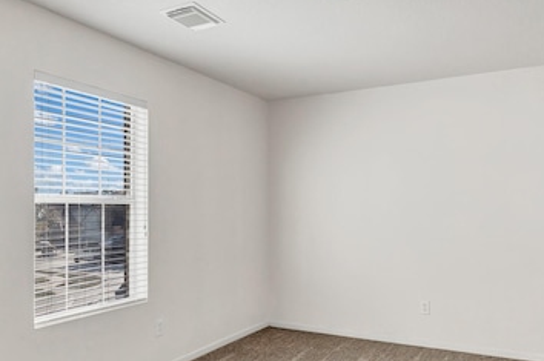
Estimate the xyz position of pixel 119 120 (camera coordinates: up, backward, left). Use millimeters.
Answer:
(432, -3480, 1110)

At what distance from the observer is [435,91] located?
14.6 feet

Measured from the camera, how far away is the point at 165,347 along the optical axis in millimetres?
3748

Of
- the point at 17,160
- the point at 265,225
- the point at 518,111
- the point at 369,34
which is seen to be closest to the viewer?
the point at 17,160

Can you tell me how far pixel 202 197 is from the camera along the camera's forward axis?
4.25 metres

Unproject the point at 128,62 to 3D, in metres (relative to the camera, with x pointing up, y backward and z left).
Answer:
(0.86, -3.51, 1.05)

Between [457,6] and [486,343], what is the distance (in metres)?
2.91

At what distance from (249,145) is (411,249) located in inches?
76.5

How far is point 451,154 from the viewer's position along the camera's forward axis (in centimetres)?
434

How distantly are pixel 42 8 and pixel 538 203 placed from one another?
4.01m

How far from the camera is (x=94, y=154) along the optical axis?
10.7 ft

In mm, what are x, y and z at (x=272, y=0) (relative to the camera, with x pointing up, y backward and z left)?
(1038, -2768, -8)

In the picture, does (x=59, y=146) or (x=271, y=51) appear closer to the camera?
(x=59, y=146)

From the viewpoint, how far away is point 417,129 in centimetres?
451

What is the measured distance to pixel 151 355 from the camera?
11.8ft

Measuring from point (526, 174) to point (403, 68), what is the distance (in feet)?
4.60

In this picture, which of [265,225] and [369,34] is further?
[265,225]

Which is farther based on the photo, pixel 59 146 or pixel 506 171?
pixel 506 171

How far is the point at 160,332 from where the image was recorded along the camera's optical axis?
371 cm

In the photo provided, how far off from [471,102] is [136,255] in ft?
10.5

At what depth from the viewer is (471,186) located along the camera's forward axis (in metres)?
4.24

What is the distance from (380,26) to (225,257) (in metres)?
2.52

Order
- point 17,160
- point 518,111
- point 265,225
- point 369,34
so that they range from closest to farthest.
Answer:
1. point 17,160
2. point 369,34
3. point 518,111
4. point 265,225
